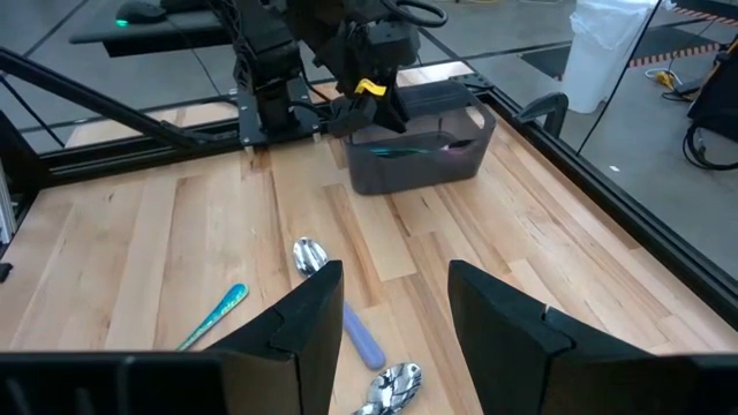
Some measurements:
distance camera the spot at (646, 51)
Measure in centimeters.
Depth: 268cm.
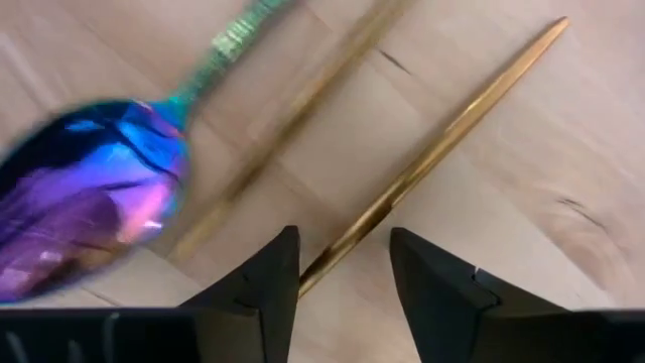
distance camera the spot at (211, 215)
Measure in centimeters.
Depth: 10cm.
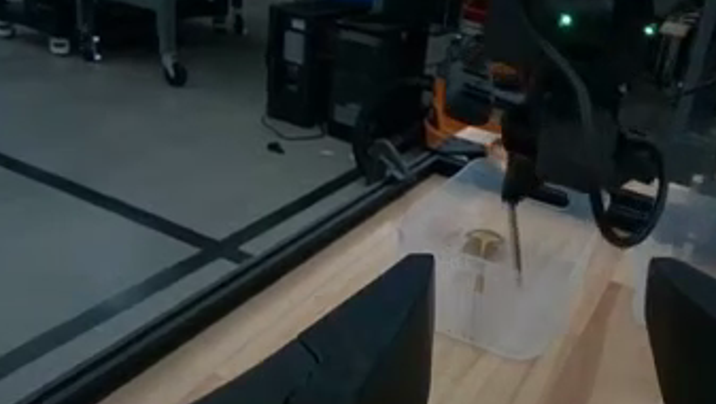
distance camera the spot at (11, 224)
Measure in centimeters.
Depth: 235cm.
